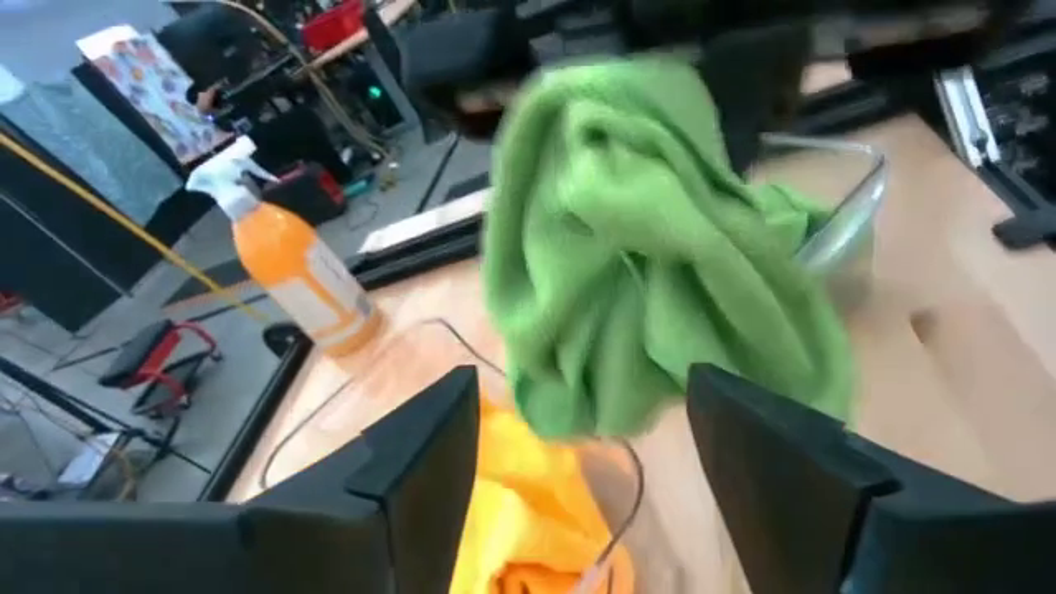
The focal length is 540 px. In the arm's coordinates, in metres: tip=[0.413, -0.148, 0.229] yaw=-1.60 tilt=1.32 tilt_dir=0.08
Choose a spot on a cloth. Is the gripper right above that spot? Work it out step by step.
Cloth: at (662, 282)
Where the gripper would land: below the image
Offset right in the image ≈ 0.022 m
Offset up in the image ≈ 0.026 m
Image right, in the arm's axes = (cos(yaw), sin(yaw)) = (cos(-1.60), sin(-1.60)) = (-0.029, -1.000)
Image up, in the arm's axes = (-sin(yaw), cos(yaw)) = (1.000, -0.029)
Move = offset right × image right + offset up × image up = 0.022 × (-0.029, -1.000) + 0.026 × (1.000, -0.029) = (0.025, -0.023) m
Target = tip + move = (0.413, -0.148) + (0.025, -0.023) = (0.438, -0.171) m
Distance to move = √(0.025² + (-0.023)²) = 0.034 m
Lined up (within 0.02 m)? 0.034 ≥ 0.02, so no
